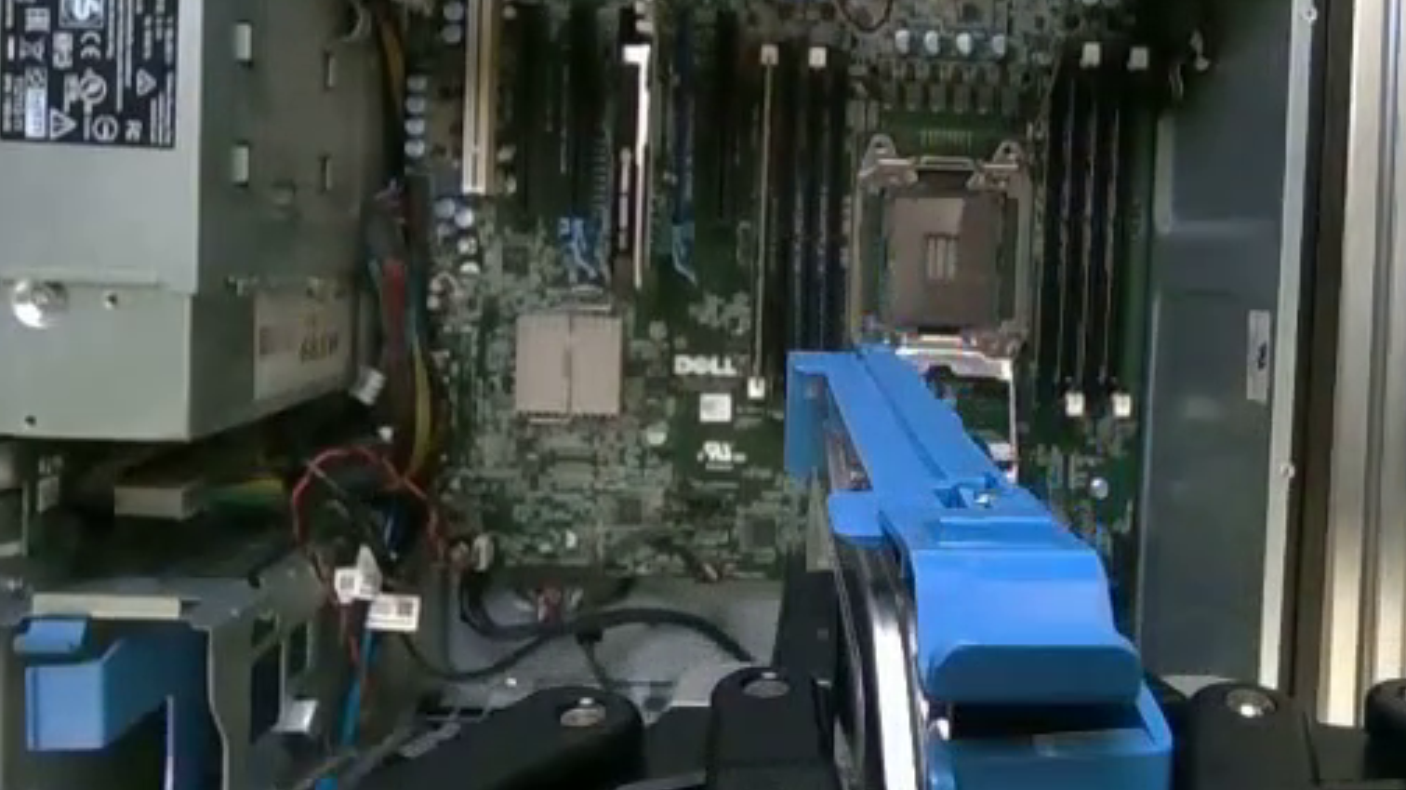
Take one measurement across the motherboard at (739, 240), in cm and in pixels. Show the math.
True size ≈ 30.7 cm
Edge pixels: (428, 240), (1142, 240)
Size in the image = 1142 - 428 = 714 px
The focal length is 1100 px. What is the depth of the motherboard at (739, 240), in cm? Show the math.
Depth = focal length · true size / size in the image = 1100 · 30.7 / 714 = 47.3 cm
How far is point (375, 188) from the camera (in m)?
0.447
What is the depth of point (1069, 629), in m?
0.101
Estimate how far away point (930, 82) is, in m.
0.469
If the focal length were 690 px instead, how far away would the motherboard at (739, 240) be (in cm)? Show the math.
Depth = focal length · true size / size in the image = 690 · 30.7 / 714 = 29.7 cm
